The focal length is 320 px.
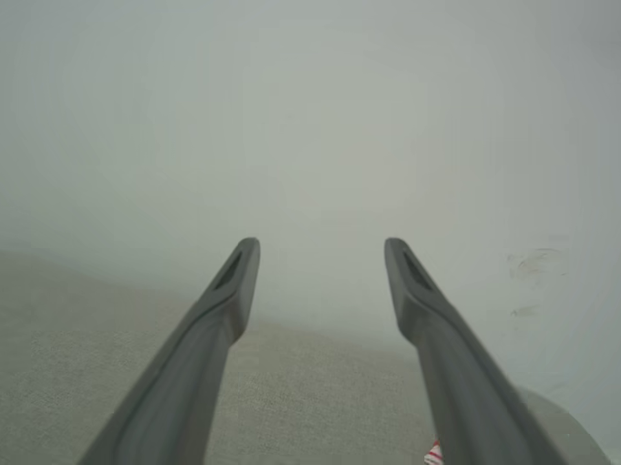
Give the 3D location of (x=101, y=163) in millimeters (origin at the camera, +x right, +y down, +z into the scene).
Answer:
(-414, -137, 625)

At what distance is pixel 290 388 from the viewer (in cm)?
33.4

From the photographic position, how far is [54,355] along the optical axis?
0.327 metres

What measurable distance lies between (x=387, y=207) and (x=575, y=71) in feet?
1.099

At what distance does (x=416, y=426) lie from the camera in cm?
31.4

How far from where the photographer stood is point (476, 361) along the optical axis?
65mm

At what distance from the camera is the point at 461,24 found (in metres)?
0.446

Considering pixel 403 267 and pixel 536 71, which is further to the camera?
pixel 536 71

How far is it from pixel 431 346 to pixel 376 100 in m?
0.492

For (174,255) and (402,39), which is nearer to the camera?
(402,39)

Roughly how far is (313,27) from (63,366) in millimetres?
549

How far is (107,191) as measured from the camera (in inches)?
25.20

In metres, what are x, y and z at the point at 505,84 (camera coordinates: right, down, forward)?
(0.291, -0.222, 0.455)

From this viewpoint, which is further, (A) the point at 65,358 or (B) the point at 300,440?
(A) the point at 65,358

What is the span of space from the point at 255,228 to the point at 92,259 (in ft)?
1.291

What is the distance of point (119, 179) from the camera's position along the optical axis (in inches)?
24.69

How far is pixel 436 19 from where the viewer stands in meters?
0.450
